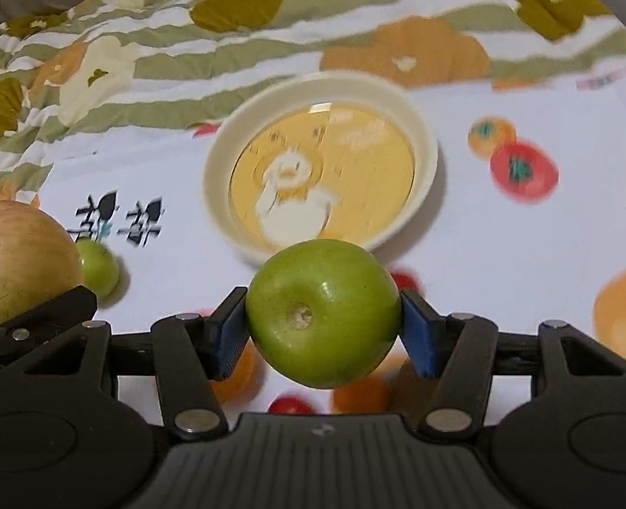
Point to a white cloth. It may not be in the frame, in which case answer n/a.
x=544, y=244

Locate a green apple with one point. It may not be in the frame, in which case answer n/a.
x=323, y=313

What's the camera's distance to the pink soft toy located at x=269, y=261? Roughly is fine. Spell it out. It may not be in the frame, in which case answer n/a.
n/a

depth from camera for the surface at x=276, y=7
Roughly is fine. Spell it out.
Seventy-nine centimetres.

